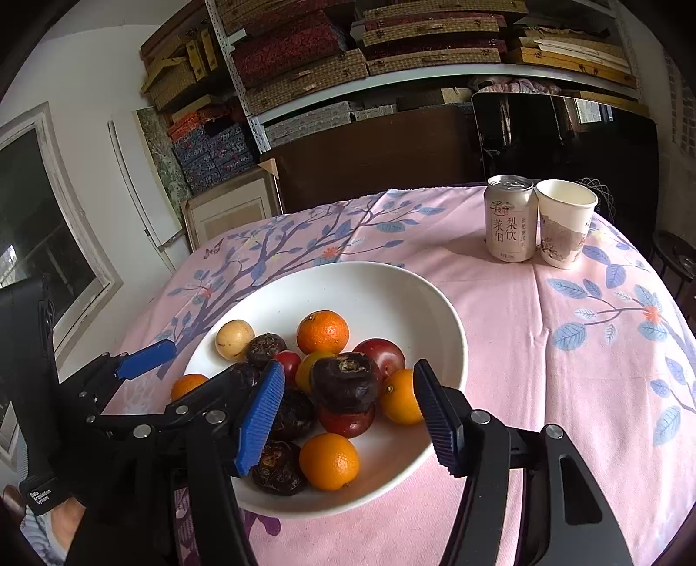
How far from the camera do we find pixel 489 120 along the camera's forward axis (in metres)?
0.694

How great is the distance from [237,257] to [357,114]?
0.848 metres

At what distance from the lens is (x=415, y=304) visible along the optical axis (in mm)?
239

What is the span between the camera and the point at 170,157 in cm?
115.5

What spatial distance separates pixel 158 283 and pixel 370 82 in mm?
1401

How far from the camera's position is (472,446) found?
6.3 centimetres

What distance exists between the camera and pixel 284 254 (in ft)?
1.434

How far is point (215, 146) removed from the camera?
3.715 feet

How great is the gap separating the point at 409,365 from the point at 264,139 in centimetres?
122.3

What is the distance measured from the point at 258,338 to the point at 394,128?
0.971 metres

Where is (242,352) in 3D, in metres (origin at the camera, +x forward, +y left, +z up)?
(0.244, 0.105, -0.054)

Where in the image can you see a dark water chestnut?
(346,383)

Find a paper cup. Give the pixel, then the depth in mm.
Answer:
(564, 222), 196 mm

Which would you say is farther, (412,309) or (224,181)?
(224,181)

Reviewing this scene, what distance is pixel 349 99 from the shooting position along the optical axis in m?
0.948

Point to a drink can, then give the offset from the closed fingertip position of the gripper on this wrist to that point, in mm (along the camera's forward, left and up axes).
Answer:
[510, 218], offset (107, -167, 119)

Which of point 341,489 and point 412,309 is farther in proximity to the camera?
point 412,309

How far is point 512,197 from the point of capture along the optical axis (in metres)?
0.224

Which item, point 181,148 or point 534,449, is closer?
point 534,449

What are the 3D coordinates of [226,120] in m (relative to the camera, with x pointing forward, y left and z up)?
(1.164, 0.703, 1.005)

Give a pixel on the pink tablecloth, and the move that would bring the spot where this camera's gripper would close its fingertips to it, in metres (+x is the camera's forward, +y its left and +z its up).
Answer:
(566, 348), offset (0.037, -0.178, -0.006)
